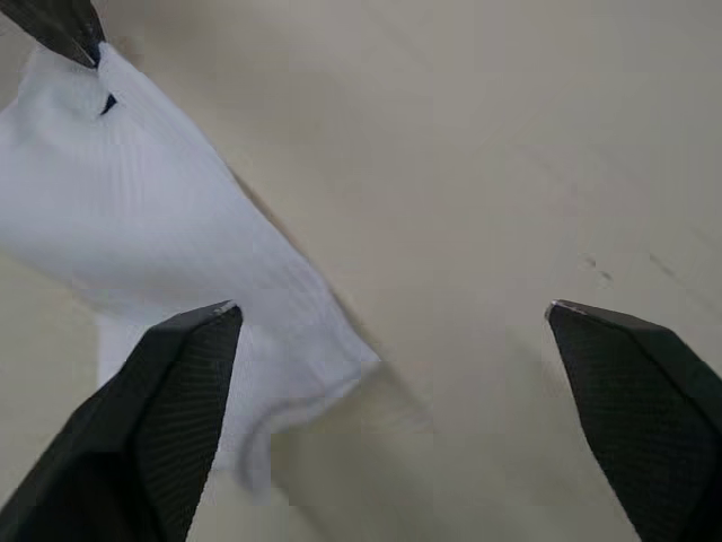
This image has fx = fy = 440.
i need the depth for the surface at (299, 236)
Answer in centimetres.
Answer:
16.4 centimetres or so.
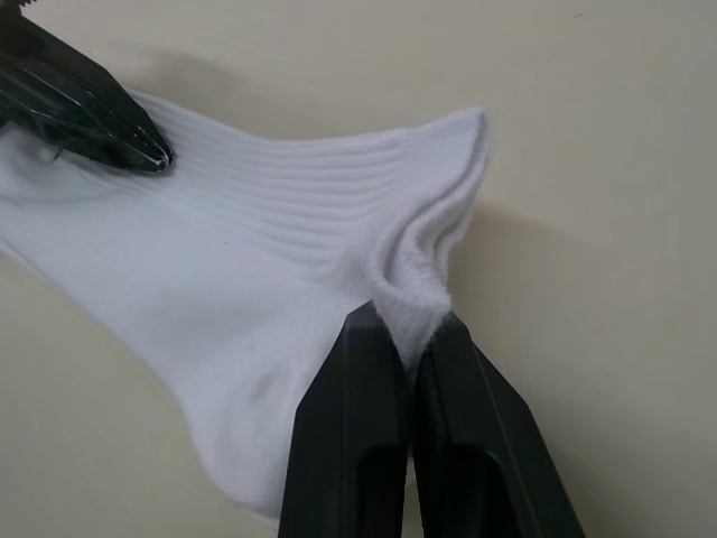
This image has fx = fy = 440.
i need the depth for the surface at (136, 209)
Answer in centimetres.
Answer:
16.1 centimetres or so.
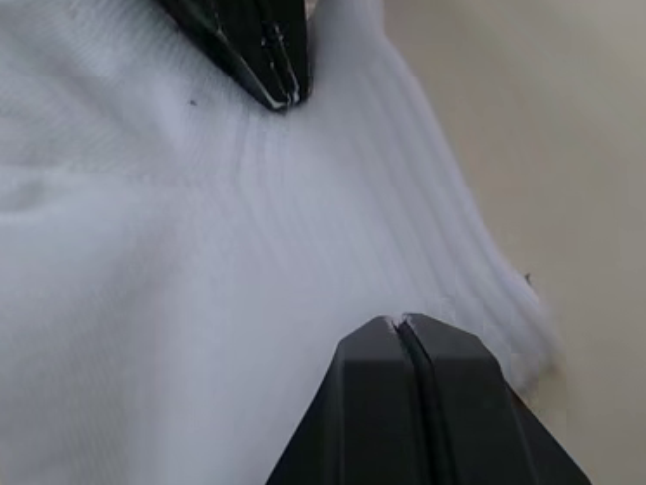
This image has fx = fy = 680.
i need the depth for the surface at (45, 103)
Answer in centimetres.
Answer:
12.4 centimetres or so.
